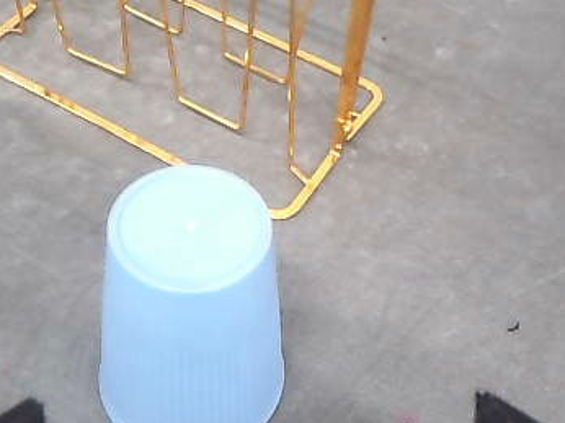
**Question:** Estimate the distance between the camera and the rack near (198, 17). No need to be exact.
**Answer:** 50 cm

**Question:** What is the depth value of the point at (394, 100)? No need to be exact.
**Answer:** 46 cm

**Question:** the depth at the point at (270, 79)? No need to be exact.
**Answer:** 46 cm

